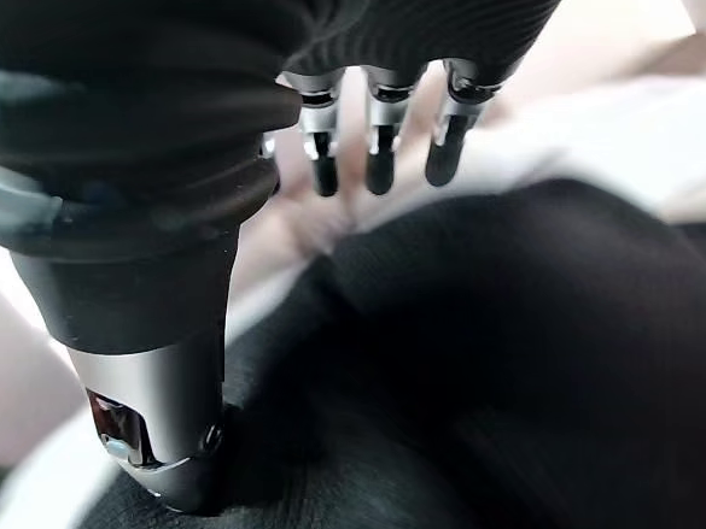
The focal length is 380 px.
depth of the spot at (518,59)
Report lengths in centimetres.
10.3 cm.

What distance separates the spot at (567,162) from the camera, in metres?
0.185 m.

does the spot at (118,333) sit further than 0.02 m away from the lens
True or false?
True.

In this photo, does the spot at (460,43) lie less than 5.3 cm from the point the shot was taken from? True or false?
False.

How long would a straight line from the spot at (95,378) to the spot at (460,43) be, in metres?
0.099 m.

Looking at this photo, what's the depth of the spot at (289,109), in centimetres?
6.8 cm.

